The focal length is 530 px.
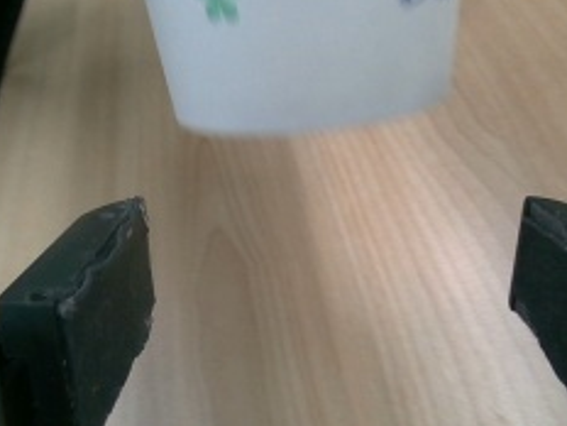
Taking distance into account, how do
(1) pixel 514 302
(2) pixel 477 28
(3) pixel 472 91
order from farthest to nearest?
1. (2) pixel 477 28
2. (3) pixel 472 91
3. (1) pixel 514 302

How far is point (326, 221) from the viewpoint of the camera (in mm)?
223

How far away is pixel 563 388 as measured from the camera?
0.547 feet

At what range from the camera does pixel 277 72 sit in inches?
3.25

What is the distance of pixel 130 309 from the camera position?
0.288 ft

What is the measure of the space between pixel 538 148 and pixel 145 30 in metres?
0.246

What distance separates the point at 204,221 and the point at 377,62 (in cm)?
16.4

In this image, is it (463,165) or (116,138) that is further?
(116,138)

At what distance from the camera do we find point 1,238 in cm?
25.6

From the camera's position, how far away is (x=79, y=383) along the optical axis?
0.069 meters

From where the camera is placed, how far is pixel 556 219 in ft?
0.286

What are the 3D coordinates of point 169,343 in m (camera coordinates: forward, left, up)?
(0.205, 0.043, -0.050)

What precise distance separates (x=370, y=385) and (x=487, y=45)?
18.5 centimetres

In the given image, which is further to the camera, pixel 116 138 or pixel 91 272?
pixel 116 138

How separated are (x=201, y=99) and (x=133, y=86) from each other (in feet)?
0.773

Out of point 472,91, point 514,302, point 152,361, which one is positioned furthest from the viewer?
point 472,91

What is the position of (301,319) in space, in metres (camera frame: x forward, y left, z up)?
(0.199, -0.007, -0.040)

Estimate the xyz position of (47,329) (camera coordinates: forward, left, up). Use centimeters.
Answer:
(6.5, 2.9, -1.4)

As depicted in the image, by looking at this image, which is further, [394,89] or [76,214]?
[76,214]

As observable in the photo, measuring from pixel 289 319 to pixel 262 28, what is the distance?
13.8 centimetres

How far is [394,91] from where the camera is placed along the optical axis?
0.280 feet

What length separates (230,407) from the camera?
18.5 centimetres

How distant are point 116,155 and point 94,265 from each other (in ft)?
0.693
